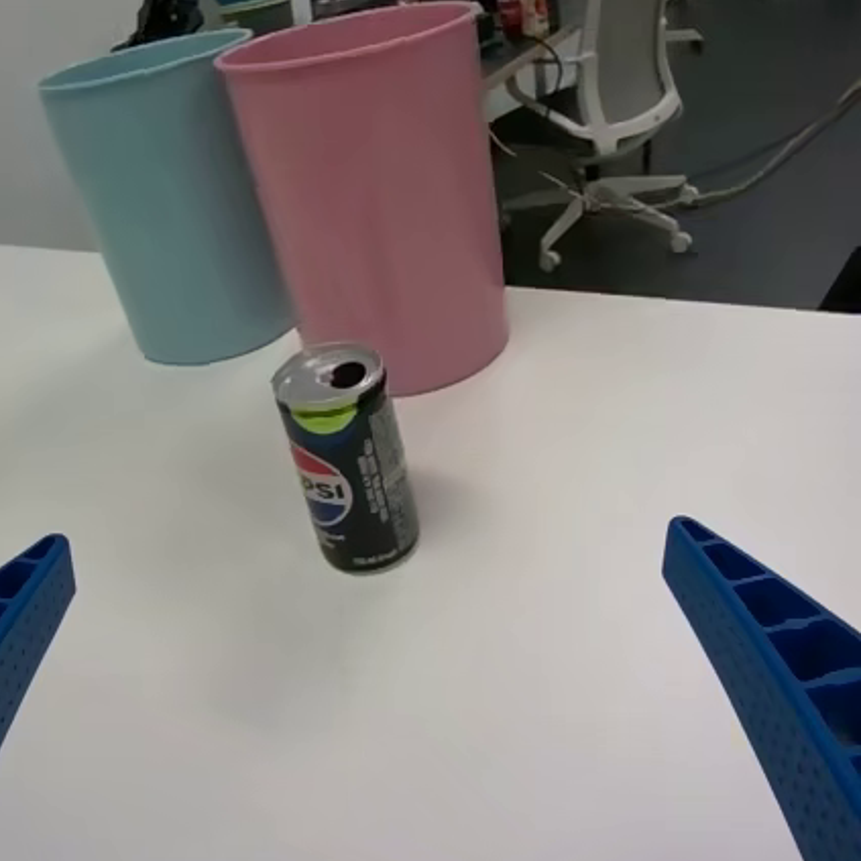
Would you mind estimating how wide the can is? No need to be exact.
2 in
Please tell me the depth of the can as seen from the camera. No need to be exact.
14 in
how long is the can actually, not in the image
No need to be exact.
4 in
